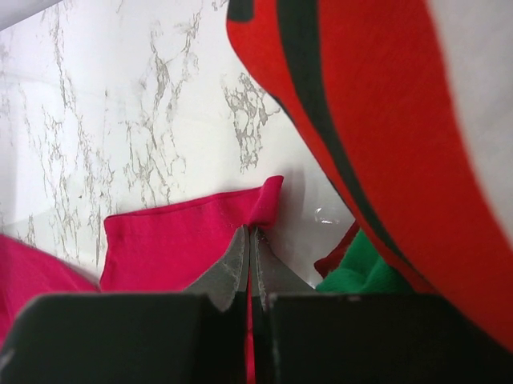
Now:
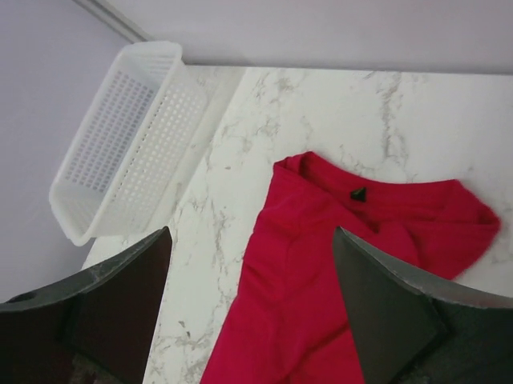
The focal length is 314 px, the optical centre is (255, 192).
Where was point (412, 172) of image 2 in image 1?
[79, 114]
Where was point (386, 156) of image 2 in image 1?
[65, 104]
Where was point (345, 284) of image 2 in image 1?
on the gripper
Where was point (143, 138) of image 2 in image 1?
out of view
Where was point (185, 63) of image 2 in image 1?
out of view
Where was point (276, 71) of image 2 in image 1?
out of view
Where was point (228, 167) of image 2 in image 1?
out of view
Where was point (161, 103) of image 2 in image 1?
out of view
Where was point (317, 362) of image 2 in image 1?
hidden
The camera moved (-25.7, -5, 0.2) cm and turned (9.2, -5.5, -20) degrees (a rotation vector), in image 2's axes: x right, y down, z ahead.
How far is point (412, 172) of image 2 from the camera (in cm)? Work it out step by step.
In image 1: (79, 114)
Lens distortion: small
Corrected for the turn = (79, 114) rotated by (-9.2, 5.5, 20) degrees = (147, 122)
Shift in x = 147 − 412 = -265 px
Pixels from centre = 147 − 255 = -108 px
Depth = (focal length × move right − pixels from centre × move ahead) ÷ shift = (314 × (-25.7) − (-108) × 0.2) ÷ (-265) = (-8069.8 − (-21.6)) ÷ (-265) = -8048.2 ÷ (-265) = 30.4 cm
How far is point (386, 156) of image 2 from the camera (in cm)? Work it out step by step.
In image 1: (65, 104)
Lens distortion: small
Corrected for the turn = (65, 104) rotated by (-9.2, 5.5, 20) degrees = (140, 109)
Shift in x = 140 − 386 = -246 px
Pixels from centre = 140 − 255 = -115 px
Depth = (focal length × move right − pixels from centre × move ahead) ÷ shift = (314 × (-25.7) − (-115) × 0.2) ÷ (-246) = (-8069.8 − (-23)) ÷ (-246) = -8046.8 ÷ (-246) = 32.7 cm
